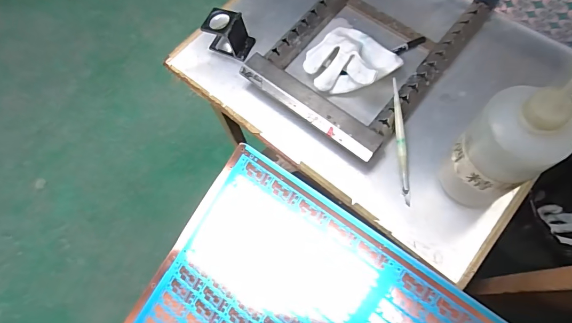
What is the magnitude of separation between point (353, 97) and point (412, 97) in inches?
2.85

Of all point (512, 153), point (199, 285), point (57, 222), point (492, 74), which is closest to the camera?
point (512, 153)

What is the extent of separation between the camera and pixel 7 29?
46.48 inches

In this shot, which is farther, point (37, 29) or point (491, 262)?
point (37, 29)

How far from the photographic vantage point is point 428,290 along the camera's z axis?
0.950 feet

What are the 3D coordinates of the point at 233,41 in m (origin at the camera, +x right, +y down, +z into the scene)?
(-0.069, -0.158, 0.489)

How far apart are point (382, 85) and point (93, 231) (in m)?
0.84

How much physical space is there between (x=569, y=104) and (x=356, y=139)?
200 millimetres

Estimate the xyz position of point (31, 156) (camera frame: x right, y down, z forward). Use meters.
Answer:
(-0.699, -0.012, 1.018)

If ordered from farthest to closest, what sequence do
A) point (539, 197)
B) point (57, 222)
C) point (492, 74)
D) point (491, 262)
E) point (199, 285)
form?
point (57, 222)
point (539, 197)
point (491, 262)
point (492, 74)
point (199, 285)

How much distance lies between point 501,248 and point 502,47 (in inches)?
14.76

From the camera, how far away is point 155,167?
1028mm

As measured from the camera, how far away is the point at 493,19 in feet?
1.65

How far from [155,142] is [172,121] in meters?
0.08

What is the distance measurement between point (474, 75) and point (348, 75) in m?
0.17

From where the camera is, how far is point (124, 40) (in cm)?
119.4

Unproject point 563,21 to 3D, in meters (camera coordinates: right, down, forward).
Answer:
(0.311, -0.157, 0.417)

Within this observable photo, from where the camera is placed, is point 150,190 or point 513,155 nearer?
point 513,155

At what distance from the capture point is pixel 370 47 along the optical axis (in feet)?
1.55

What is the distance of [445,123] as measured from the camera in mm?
458

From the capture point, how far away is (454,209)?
41.9 cm

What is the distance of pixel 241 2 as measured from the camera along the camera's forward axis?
1.781 feet

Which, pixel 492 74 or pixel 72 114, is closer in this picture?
pixel 492 74
